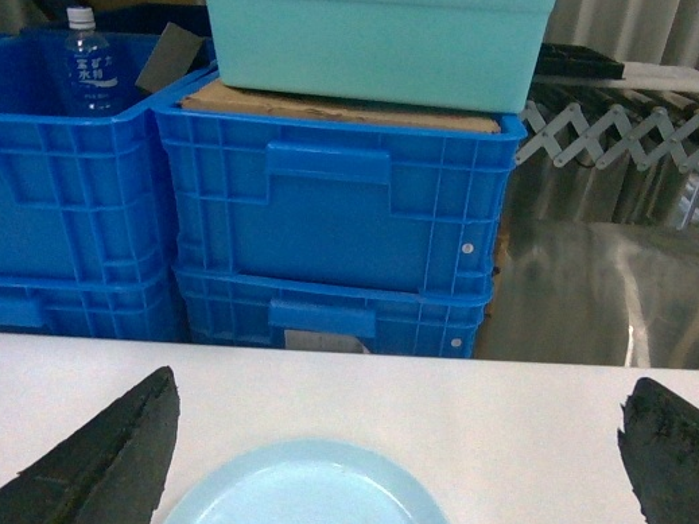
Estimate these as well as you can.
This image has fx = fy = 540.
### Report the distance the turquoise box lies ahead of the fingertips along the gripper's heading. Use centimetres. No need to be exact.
Estimated 44 cm.

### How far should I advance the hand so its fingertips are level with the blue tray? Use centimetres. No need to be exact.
Approx. 15 cm.

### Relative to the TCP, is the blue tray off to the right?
Nope

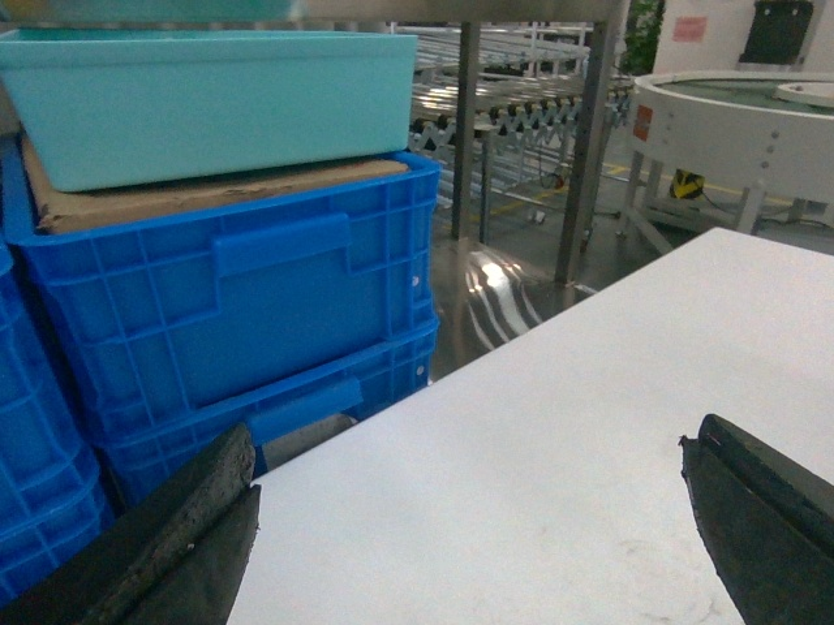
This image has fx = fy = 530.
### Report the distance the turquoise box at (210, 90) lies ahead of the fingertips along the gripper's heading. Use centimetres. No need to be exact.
Estimated 36 cm.

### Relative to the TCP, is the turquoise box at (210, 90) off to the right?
Nope

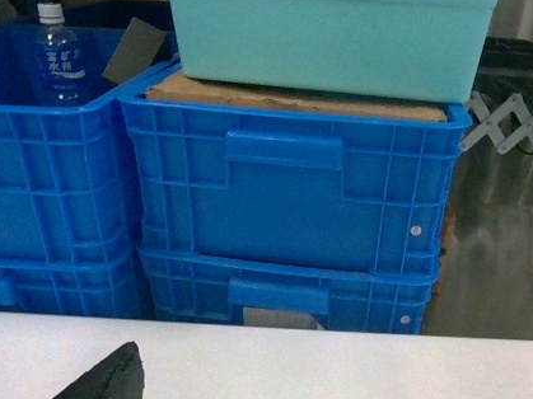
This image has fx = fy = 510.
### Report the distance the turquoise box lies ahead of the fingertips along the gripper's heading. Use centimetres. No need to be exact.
Estimated 44 cm.

